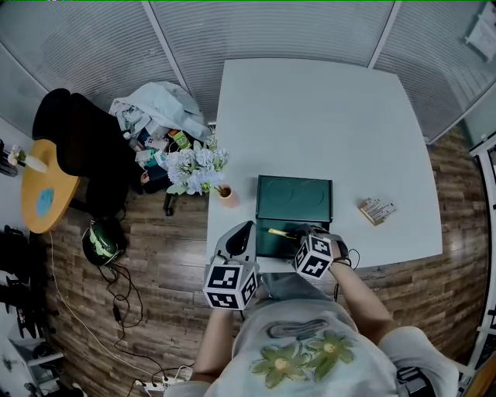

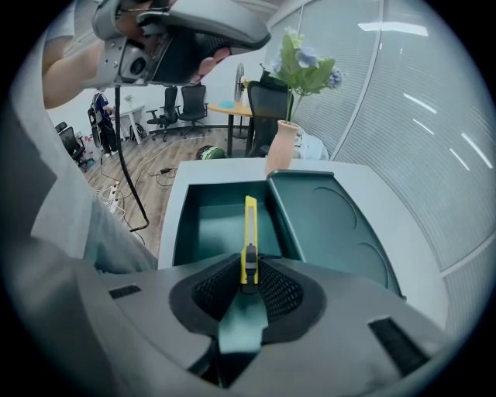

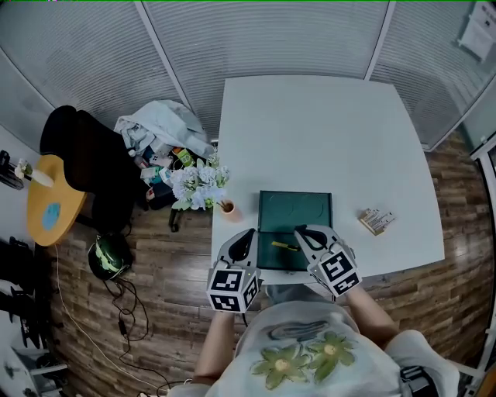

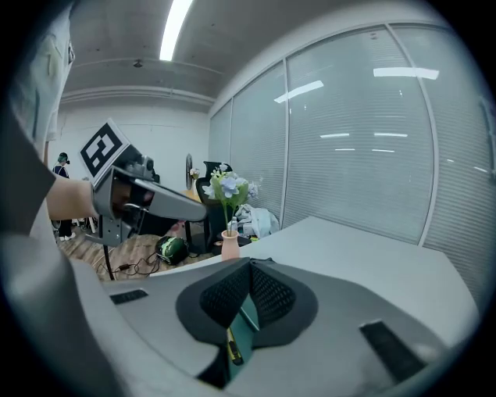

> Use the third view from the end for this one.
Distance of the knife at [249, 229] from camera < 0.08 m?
No
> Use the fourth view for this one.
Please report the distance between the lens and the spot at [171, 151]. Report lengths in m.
2.337 m
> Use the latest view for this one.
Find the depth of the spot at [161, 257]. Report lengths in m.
1.131 m
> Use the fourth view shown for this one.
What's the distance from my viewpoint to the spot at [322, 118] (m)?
0.705 m
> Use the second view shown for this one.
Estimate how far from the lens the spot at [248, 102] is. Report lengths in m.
1.184 m
